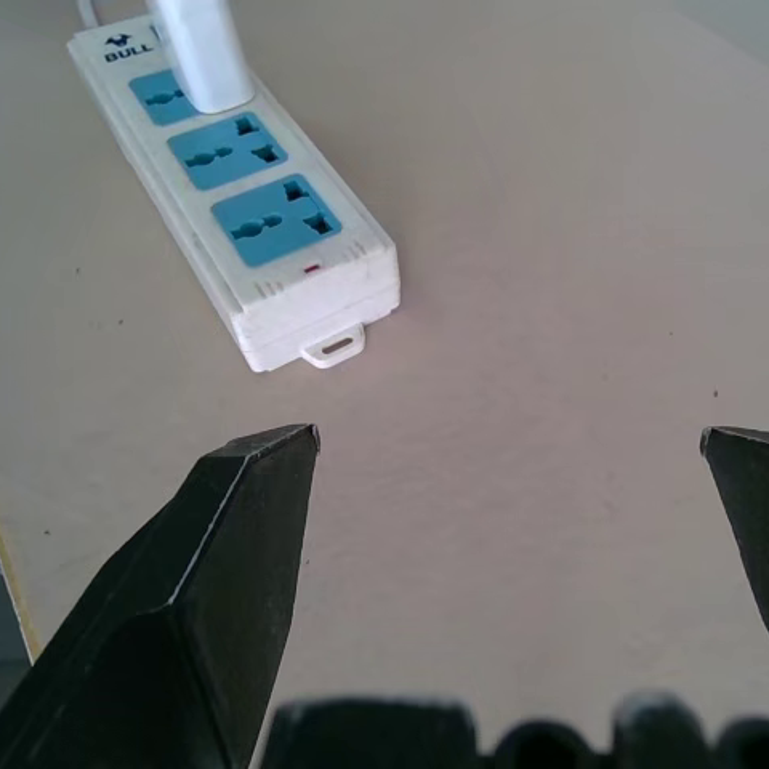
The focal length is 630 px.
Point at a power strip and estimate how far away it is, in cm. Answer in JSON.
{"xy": [293, 260], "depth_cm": 20.4}
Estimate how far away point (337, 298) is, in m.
0.212
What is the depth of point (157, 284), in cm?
23.9
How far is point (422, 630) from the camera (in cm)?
18.0
